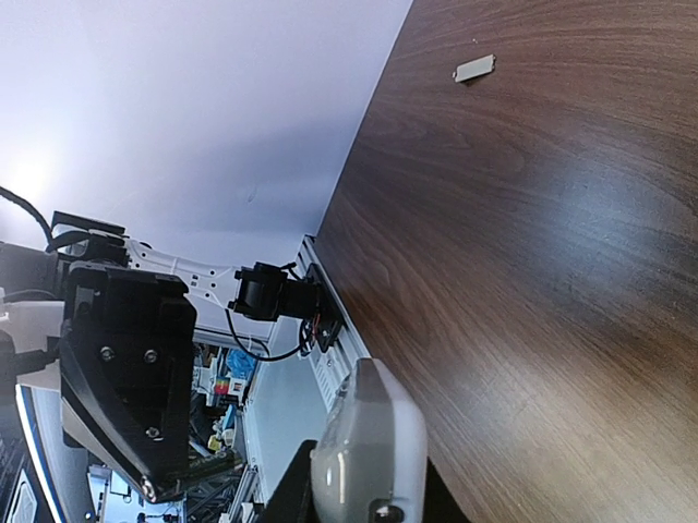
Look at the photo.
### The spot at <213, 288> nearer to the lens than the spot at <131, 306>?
Nope

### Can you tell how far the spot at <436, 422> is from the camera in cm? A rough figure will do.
31 centimetres

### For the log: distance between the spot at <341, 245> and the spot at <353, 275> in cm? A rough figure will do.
8 centimetres

